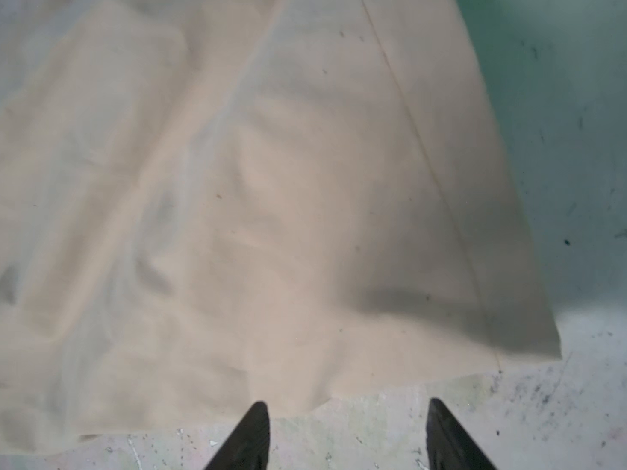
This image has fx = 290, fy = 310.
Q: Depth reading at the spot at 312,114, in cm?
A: ~11.9 cm
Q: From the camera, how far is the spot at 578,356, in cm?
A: ~12.0 cm
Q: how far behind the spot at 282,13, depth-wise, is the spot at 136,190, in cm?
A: ~5.8 cm
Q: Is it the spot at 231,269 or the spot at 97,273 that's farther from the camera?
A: The spot at 97,273
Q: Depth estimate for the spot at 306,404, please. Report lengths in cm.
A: ~16.2 cm
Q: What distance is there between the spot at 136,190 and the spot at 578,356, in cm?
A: ~24.6 cm
